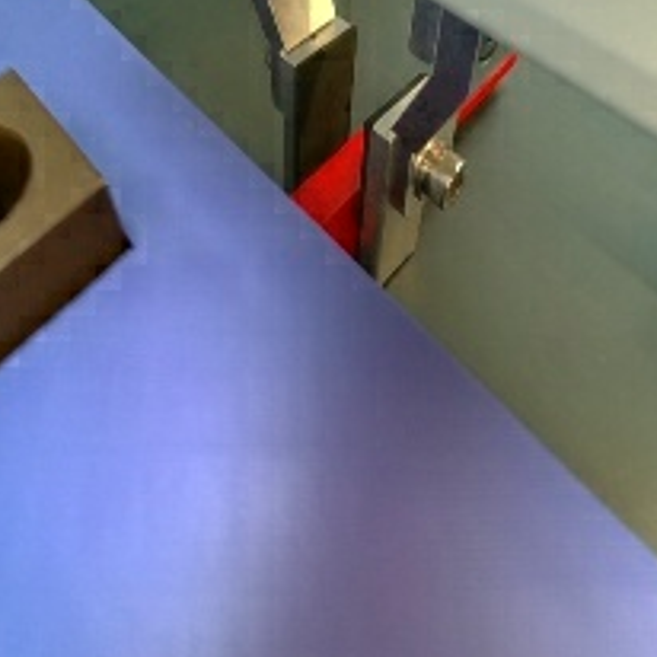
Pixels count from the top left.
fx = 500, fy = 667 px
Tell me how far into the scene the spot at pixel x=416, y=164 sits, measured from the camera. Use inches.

4.5

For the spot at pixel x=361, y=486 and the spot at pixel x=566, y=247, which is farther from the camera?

spot at pixel x=566, y=247

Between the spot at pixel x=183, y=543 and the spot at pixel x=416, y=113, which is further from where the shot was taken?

spot at pixel x=416, y=113

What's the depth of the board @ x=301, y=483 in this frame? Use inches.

2.5

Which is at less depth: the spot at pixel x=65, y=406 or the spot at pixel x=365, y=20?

spot at pixel x=65, y=406

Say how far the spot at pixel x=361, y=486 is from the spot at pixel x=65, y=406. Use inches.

1.6

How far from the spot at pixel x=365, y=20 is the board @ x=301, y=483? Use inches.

6.9

